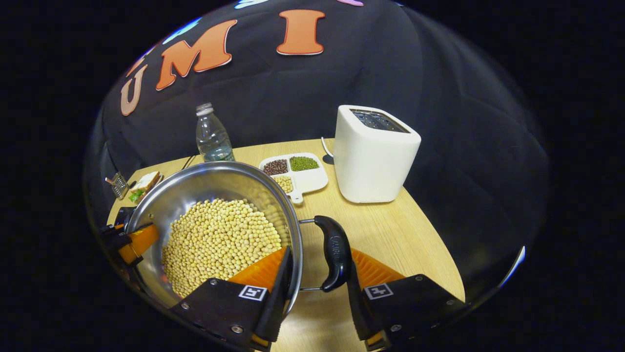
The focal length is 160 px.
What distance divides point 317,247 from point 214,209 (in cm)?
17.9

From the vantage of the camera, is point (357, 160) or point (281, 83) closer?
point (357, 160)

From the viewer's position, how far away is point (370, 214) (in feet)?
0.886

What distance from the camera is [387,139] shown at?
7.79 inches

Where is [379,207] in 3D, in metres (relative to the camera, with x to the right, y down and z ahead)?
(0.129, 0.061, 0.284)

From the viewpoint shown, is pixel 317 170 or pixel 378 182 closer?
pixel 378 182

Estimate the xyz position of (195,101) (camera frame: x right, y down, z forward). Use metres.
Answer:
(-0.452, -0.338, 0.397)

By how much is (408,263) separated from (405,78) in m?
0.680

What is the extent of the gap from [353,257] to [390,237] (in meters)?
0.155

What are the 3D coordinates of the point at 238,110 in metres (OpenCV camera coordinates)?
(-0.275, -0.287, 0.474)

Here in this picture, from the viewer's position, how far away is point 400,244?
0.211 meters

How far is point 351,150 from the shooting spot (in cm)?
23.8

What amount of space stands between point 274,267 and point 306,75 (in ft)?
1.931

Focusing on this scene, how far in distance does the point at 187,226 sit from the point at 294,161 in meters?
0.304

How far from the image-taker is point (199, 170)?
7.82 inches

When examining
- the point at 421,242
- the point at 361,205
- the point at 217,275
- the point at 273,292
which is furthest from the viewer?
the point at 361,205

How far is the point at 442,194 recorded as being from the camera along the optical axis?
1.587ft

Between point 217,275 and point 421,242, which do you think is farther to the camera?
point 421,242

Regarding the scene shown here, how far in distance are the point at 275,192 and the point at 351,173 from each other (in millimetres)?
140

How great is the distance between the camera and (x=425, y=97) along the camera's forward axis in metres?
0.411

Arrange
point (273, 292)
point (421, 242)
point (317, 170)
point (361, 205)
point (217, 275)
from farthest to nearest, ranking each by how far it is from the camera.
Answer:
point (317, 170) → point (361, 205) → point (421, 242) → point (217, 275) → point (273, 292)

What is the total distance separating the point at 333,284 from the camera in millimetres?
90

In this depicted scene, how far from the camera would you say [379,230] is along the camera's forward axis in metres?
0.241
